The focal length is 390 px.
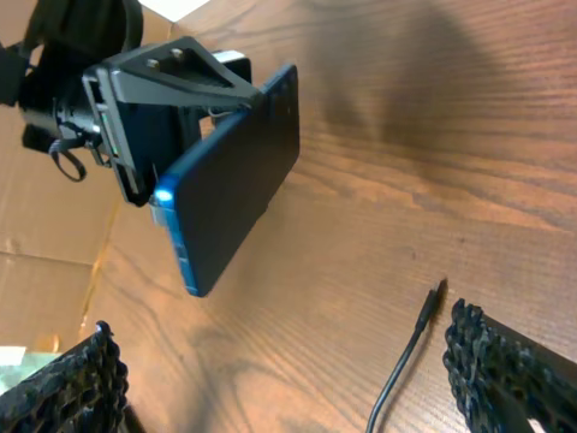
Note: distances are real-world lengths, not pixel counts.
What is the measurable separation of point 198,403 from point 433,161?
1.239ft

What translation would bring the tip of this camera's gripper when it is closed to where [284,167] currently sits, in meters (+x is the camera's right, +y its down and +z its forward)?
(0.001, -0.069, 0.182)

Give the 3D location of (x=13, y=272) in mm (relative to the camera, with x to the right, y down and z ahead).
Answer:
(-575, 117, 785)

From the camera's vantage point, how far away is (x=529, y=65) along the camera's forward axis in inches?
10.61

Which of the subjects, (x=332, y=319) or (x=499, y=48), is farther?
(x=332, y=319)

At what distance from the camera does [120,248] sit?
79.5 cm

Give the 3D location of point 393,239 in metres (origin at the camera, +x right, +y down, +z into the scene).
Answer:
(0.084, 0.019, 0.316)

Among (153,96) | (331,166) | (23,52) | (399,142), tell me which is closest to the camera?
(153,96)

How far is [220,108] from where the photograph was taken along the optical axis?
21.3 cm

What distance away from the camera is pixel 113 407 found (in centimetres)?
9.0

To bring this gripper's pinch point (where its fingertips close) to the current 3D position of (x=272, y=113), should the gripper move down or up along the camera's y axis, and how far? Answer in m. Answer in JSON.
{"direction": "up", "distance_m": 0.098}

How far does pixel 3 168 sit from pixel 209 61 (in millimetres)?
730

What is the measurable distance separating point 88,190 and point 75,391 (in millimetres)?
873

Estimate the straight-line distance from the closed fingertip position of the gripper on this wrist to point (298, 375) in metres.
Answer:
0.283

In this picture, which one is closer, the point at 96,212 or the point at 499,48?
the point at 499,48

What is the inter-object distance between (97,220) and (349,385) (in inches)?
29.21

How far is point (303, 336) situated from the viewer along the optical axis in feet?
1.192

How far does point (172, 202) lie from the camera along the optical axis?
0.534 feet

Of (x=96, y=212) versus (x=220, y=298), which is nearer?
(x=220, y=298)

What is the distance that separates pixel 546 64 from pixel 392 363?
0.757 feet

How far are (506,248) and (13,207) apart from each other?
86.8cm

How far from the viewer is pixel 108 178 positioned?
85.8 cm

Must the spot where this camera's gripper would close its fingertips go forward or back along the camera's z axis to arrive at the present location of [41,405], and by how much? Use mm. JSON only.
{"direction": "back", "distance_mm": 30}

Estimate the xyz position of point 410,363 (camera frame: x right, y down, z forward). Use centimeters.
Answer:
(8.7, 10.5, 28.1)

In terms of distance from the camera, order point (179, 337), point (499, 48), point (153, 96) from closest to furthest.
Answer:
point (153, 96)
point (499, 48)
point (179, 337)

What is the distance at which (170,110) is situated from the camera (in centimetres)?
26.8

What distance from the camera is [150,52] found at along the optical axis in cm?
22.8
